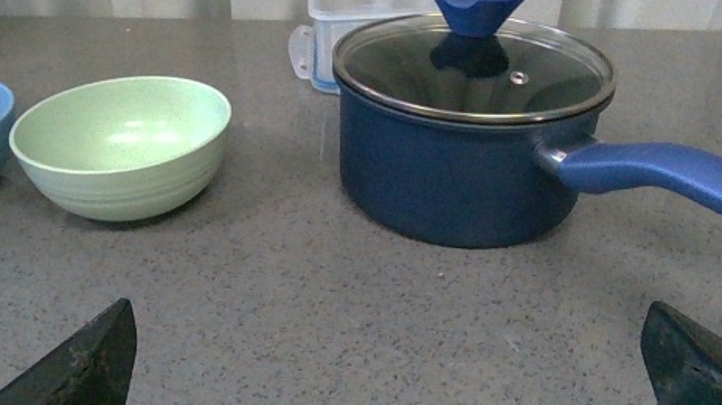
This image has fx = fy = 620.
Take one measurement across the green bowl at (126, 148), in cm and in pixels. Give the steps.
Real size ≈ 12.2 cm
Edge pixels: (11, 148), (224, 148)
Size in pixels = 224 − 11 = 213 px
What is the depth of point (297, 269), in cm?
34.4
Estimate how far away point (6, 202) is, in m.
0.401
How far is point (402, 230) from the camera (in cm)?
36.6
